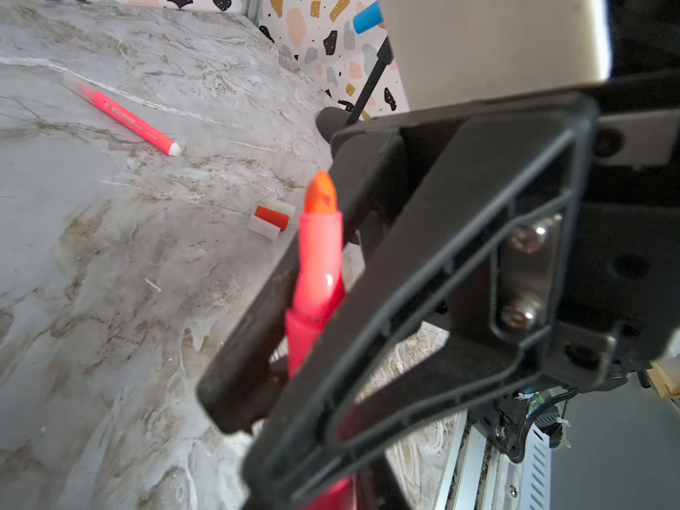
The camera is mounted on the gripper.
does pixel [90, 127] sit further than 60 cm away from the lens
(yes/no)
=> No
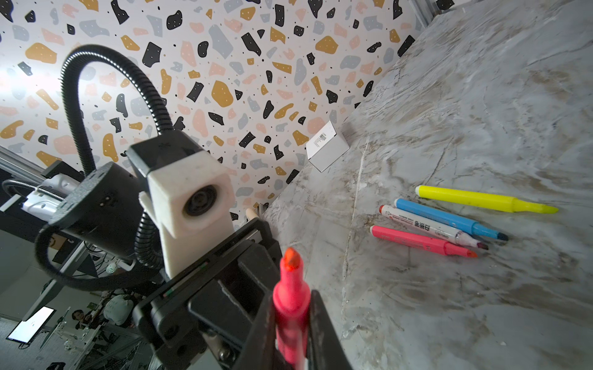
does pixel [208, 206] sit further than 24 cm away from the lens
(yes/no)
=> No
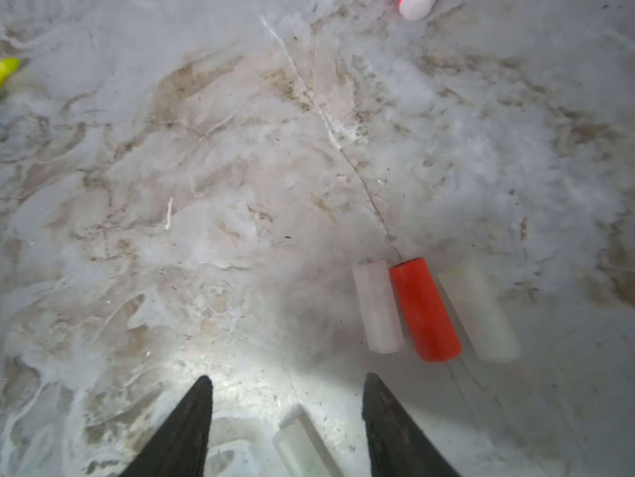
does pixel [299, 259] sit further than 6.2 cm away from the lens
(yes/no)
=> Yes
